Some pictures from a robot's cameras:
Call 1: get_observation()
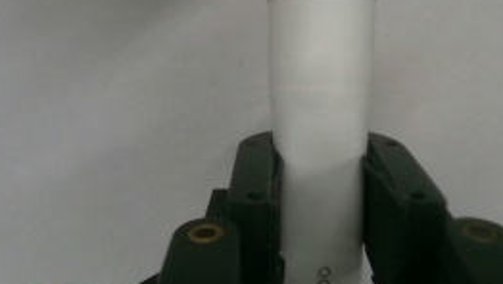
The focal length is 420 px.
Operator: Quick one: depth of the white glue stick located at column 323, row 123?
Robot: Approximately 79 mm.
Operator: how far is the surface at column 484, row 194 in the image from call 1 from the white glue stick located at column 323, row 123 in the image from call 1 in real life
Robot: Approximately 95 mm.
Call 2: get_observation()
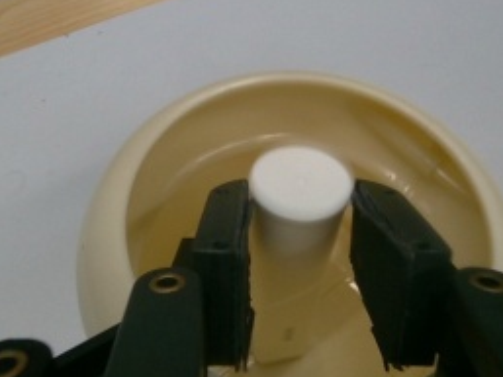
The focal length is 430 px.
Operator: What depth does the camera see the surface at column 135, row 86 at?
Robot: Approximately 249 mm.
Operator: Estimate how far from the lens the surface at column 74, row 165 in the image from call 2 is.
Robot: Approximately 216 mm.
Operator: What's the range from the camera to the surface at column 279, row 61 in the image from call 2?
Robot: Approximately 268 mm.
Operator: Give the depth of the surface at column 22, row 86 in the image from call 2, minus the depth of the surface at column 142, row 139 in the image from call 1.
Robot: 99 mm.
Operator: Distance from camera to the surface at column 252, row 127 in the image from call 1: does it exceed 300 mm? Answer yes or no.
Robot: No.
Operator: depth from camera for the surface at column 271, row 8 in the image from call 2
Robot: Approximately 300 mm.
